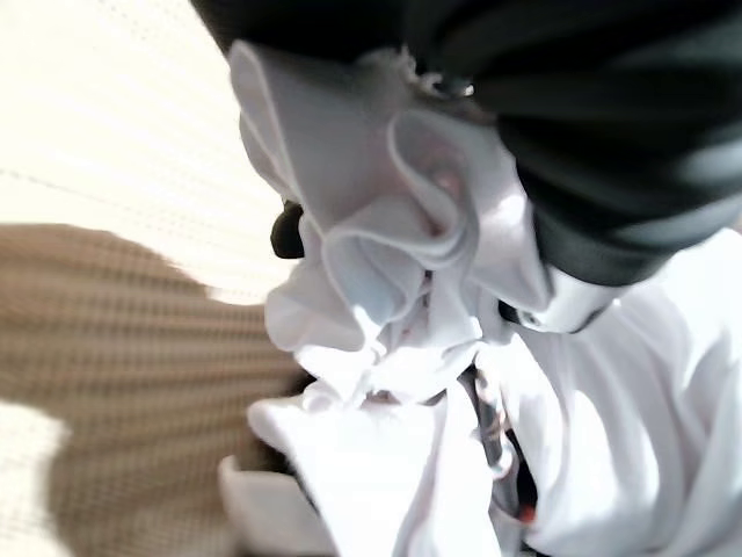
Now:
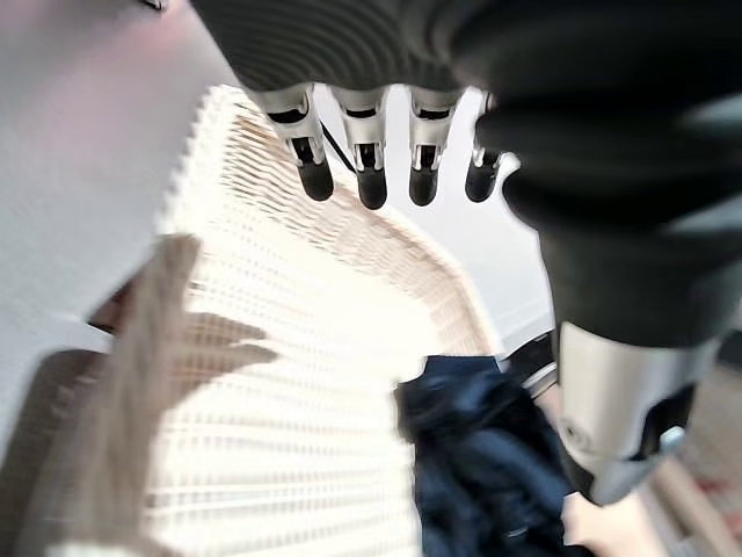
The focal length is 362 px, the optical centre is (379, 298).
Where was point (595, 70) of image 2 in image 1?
on the gripper
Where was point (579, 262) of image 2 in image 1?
on the gripper
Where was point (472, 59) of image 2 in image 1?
on the gripper
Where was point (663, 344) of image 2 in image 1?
on the gripper
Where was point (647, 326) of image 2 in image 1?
on the gripper
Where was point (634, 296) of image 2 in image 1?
on the gripper
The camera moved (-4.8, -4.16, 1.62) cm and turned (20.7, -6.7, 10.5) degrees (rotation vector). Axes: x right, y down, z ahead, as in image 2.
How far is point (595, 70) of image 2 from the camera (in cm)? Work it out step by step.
Same point in image 1: it moves with the camera, so can't triangulate
Depth by eye ~ 4.9 cm
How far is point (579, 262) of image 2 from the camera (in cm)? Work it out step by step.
Same point in image 1: it moves with the camera, so can't triangulate
Depth by eye ~ 6.4 cm
